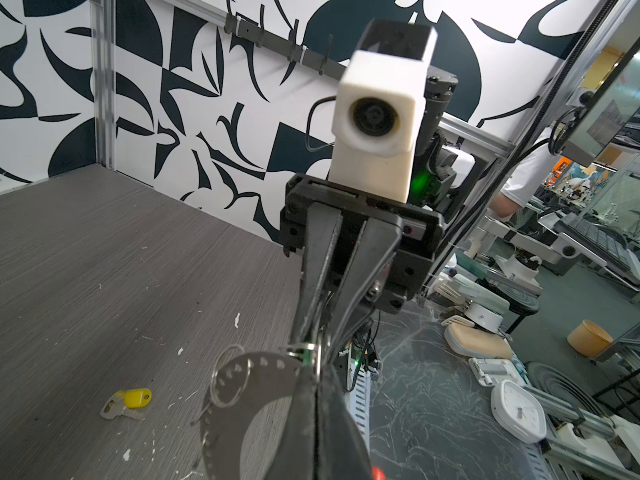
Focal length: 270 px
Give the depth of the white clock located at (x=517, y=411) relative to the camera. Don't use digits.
Fifty-seven centimetres
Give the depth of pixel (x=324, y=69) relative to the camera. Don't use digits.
Fifty-nine centimetres
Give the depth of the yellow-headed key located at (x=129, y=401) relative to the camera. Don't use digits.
Thirty-seven centimetres
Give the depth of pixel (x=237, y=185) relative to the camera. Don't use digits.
Seventy-nine centimetres
